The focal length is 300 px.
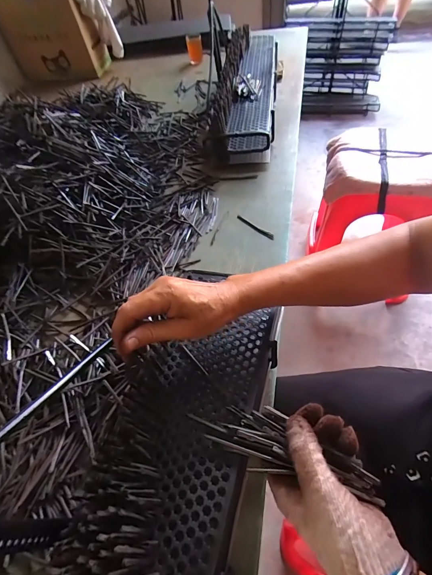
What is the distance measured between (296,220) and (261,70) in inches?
31.94

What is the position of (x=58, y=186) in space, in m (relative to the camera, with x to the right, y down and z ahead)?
(-0.305, -0.196, 0.603)

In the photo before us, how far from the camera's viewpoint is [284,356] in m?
1.04

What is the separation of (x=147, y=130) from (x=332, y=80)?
6.433 feet

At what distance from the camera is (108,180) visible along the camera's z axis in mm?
639

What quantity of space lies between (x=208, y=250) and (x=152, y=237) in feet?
0.37

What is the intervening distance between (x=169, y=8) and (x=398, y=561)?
7.732ft

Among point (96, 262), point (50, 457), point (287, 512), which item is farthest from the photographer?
point (96, 262)

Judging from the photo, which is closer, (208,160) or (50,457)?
(50,457)

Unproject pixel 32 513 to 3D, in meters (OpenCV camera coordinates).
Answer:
(-0.211, 0.261, 0.356)

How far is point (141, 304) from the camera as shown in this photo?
271 millimetres

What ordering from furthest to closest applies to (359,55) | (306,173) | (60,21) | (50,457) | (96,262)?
(359,55) > (306,173) > (60,21) > (96,262) > (50,457)

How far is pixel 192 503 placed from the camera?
0.891 ft

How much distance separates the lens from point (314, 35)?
6.274 feet

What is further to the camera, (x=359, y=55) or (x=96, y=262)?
(x=359, y=55)

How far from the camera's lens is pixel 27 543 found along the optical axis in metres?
0.24

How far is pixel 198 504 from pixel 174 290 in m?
0.19

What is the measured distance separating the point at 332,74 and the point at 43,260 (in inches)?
95.11

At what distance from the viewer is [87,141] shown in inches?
27.12

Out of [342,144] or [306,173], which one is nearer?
[342,144]

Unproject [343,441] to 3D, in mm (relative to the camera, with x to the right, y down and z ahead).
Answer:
(112, 134, 258)

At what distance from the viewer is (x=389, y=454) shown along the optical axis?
363 mm

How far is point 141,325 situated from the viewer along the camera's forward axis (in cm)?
27.9
